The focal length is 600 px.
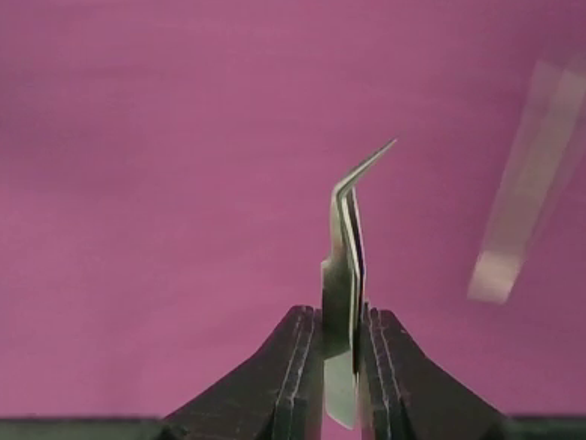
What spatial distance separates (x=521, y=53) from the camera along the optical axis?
0.760 feet

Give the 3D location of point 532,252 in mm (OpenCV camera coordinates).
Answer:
(109, 15, 261)

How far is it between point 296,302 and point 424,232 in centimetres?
7.5

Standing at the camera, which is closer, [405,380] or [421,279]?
[405,380]

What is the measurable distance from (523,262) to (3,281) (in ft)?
0.913

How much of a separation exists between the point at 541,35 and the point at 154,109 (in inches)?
6.74

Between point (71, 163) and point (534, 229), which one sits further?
point (71, 163)

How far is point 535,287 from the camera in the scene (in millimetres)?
267

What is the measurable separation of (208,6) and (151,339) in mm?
179

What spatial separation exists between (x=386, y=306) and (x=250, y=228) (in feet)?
0.251

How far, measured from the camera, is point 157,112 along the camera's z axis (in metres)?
0.281

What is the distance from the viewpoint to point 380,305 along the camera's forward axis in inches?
11.41

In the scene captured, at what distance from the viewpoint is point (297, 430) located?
8.0 cm

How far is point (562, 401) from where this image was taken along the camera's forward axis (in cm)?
28.5

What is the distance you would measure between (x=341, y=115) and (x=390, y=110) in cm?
2.2

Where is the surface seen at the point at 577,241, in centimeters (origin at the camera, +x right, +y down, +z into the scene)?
(12.7, 1.0, 25.4)

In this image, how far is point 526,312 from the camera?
0.893ft

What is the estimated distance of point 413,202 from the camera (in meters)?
0.267

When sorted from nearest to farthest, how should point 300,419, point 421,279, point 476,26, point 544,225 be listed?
point 300,419
point 476,26
point 544,225
point 421,279

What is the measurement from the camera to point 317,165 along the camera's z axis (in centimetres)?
27.1

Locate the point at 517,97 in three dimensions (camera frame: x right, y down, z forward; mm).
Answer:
(92, -51, 238)

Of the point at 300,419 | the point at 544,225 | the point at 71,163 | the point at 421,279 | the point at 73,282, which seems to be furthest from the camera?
the point at 73,282

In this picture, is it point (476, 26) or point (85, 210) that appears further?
point (85, 210)
